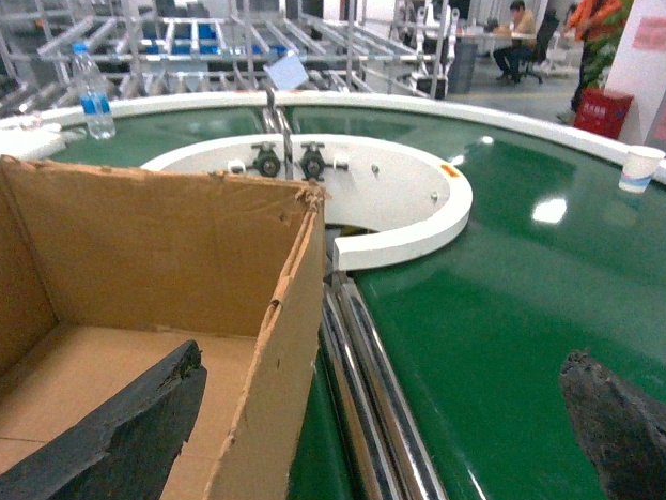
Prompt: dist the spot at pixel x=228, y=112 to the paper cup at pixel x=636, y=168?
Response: 44.3 inches

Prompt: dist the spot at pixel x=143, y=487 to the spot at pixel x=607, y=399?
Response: 3.5 inches

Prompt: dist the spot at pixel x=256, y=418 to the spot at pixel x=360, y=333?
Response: 12.6 inches

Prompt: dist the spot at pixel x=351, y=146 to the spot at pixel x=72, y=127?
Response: 30.3 inches

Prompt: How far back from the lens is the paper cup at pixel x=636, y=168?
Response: 35.7 inches

